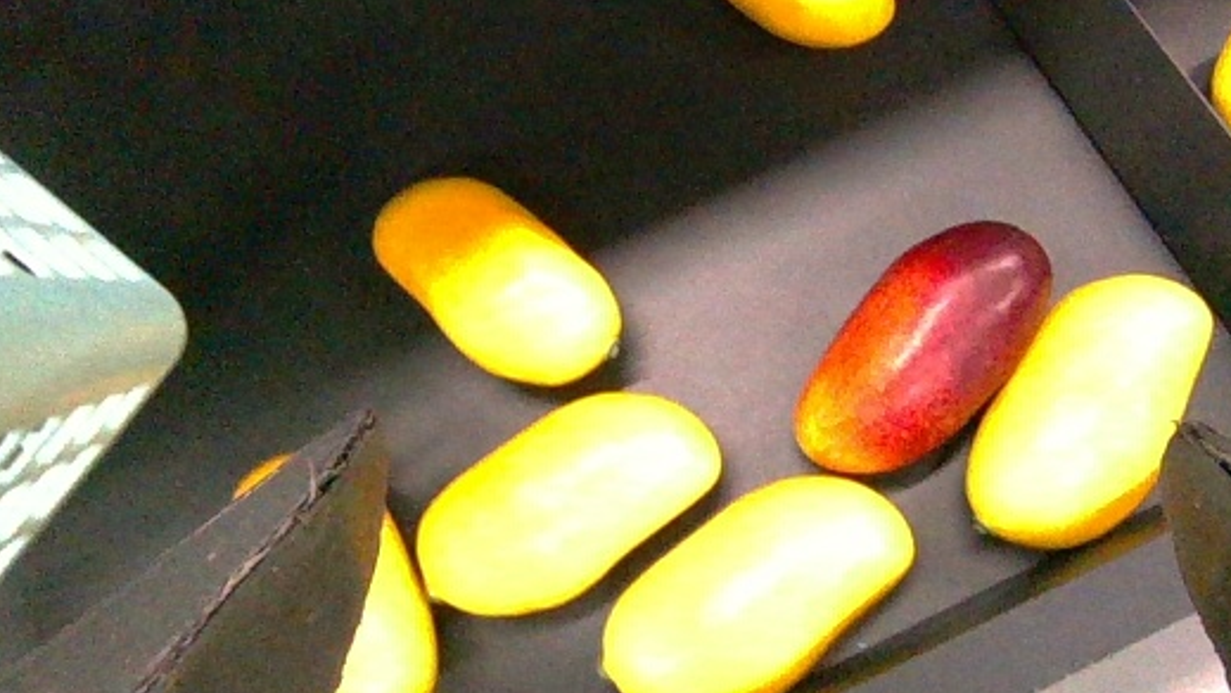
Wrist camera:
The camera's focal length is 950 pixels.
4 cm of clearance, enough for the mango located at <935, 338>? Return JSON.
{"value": false}

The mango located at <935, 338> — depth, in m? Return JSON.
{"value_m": 0.348}

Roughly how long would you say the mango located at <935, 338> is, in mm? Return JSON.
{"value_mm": 122}

